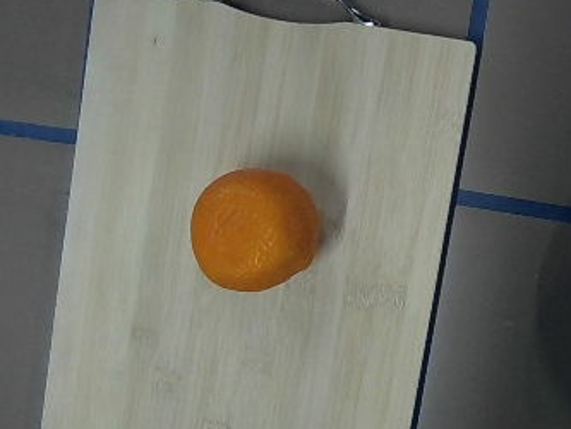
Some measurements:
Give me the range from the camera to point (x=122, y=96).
~0.521 m
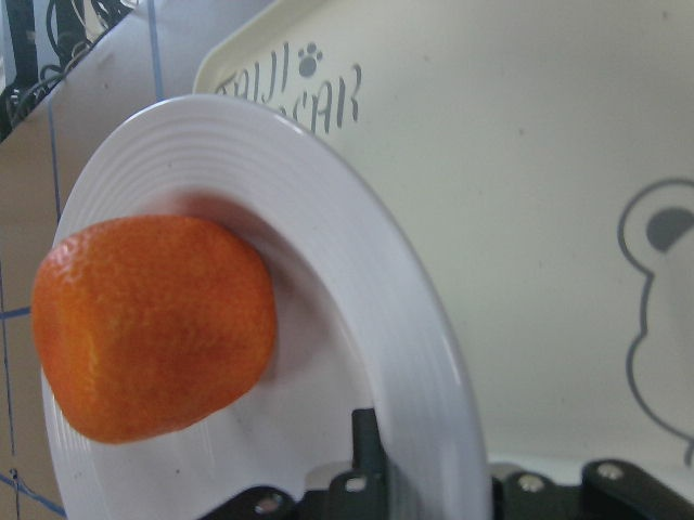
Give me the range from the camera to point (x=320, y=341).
~0.165 m
